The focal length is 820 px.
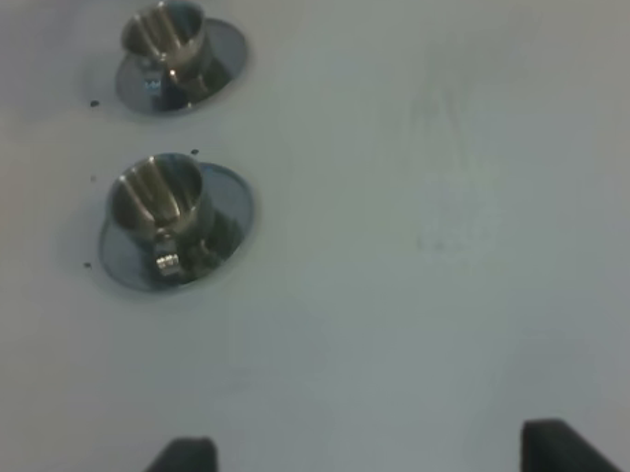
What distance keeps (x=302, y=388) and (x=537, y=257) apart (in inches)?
5.59

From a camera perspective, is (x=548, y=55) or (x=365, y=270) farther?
(x=548, y=55)

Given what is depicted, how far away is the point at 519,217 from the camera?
1.495 ft

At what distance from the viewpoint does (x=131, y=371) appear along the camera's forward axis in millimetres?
447

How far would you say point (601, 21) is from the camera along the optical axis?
1.770 feet

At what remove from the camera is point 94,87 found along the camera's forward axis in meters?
0.612

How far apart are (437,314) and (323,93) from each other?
19.4 centimetres

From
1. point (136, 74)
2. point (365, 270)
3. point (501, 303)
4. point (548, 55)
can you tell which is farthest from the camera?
point (136, 74)

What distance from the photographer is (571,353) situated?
398mm

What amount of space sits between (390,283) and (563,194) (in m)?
0.109

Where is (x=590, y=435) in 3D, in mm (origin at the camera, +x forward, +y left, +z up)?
(371, -124, -90)

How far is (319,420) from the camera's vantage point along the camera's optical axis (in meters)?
0.404

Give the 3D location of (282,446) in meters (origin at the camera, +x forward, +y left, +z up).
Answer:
(0.399, 0.016, -0.102)

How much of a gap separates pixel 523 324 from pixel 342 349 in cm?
9.3

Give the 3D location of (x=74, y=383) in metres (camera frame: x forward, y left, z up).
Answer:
(0.450, 0.130, -0.080)

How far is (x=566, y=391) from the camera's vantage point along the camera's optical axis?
1.267 feet

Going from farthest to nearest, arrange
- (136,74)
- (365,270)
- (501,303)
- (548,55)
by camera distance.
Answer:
(136,74)
(548,55)
(365,270)
(501,303)

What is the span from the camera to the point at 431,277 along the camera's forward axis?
44.3 centimetres

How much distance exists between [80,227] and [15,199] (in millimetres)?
60

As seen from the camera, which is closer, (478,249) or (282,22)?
(478,249)

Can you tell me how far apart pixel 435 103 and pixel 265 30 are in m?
0.156

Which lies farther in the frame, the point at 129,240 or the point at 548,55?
the point at 548,55

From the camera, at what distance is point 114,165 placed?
1.816 feet
